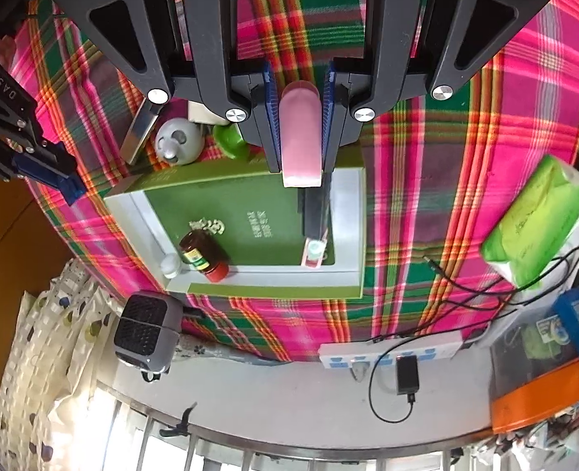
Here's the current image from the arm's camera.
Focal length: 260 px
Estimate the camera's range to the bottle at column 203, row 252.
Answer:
Roughly 0.25 meters
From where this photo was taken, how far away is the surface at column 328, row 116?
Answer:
Roughly 0.08 meters
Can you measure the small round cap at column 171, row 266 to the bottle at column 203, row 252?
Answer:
Roughly 0.07 meters
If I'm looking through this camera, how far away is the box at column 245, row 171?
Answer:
Roughly 0.17 meters
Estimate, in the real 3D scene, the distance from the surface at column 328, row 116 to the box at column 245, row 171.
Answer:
Roughly 0.10 meters
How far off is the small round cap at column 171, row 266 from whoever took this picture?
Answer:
Roughly 0.29 meters
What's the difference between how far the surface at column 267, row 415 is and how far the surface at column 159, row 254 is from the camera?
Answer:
Roughly 0.16 meters
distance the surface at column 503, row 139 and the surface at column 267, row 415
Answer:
Roughly 0.60 meters
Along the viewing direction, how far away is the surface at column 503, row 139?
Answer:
Roughly 0.14 meters
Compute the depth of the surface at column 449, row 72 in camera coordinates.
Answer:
Roughly 0.05 meters
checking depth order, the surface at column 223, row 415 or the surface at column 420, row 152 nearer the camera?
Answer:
The surface at column 420, row 152
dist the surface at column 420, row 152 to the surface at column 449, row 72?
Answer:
Roughly 0.13 meters
